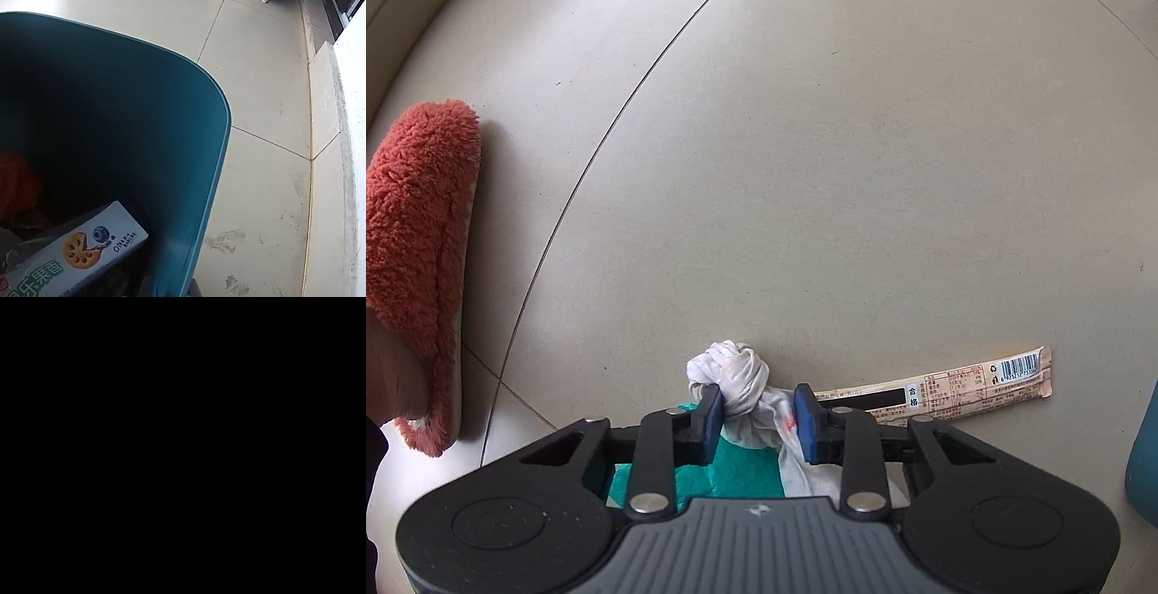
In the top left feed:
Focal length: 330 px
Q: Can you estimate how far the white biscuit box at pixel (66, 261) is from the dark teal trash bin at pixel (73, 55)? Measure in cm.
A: 18.4 cm
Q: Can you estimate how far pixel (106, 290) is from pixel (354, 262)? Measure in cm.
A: 32.6 cm
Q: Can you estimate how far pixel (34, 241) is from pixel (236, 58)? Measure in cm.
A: 63.4 cm
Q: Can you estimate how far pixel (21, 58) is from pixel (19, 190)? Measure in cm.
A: 12.8 cm
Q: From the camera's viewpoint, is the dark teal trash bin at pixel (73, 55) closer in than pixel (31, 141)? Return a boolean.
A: true
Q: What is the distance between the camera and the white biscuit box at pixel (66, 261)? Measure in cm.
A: 27.6 cm
